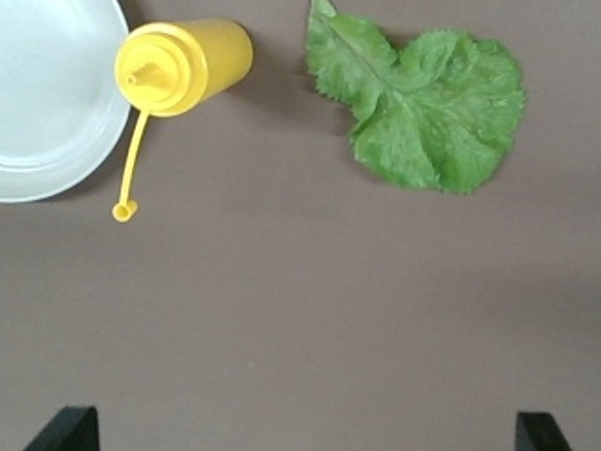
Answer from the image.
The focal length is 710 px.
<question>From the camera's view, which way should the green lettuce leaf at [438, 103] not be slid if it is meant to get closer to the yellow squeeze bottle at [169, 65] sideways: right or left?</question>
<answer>right</answer>
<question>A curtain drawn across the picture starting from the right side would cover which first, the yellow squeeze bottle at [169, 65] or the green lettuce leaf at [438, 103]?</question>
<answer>the green lettuce leaf</answer>
